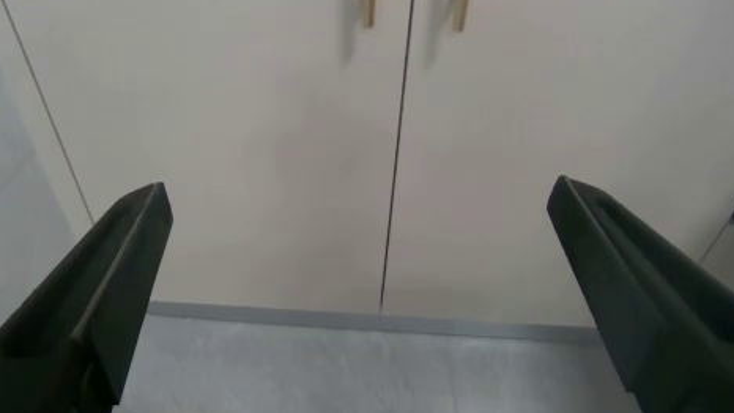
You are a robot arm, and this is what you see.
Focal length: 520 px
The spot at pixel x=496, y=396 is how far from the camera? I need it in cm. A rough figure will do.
Around 80 centimetres
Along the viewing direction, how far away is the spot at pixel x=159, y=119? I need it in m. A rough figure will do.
Around 0.56 metres
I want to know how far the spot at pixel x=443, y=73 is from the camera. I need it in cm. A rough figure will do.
Around 52 centimetres
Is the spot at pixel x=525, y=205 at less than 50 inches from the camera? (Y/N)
Y
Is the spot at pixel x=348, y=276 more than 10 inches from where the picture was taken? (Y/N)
Y
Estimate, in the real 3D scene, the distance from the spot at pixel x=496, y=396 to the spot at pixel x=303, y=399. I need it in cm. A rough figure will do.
Around 30 centimetres
